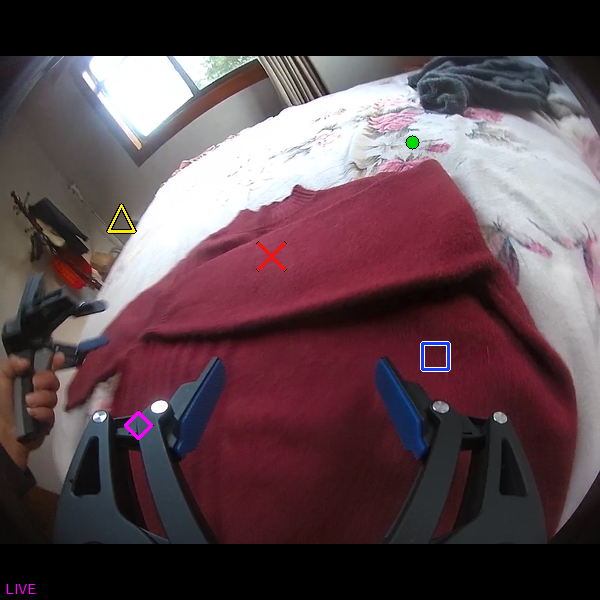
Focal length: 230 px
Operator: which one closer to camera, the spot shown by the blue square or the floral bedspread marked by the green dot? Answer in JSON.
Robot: {"answer": "spot shown by the blue square"}
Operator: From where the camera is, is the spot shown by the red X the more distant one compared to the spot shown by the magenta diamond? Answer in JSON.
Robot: {"answer": true}
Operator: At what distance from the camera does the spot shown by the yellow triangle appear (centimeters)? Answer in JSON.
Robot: {"answer_cm": 185.3}
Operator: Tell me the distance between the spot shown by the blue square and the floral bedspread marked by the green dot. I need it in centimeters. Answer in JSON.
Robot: {"answer_cm": 32.6}
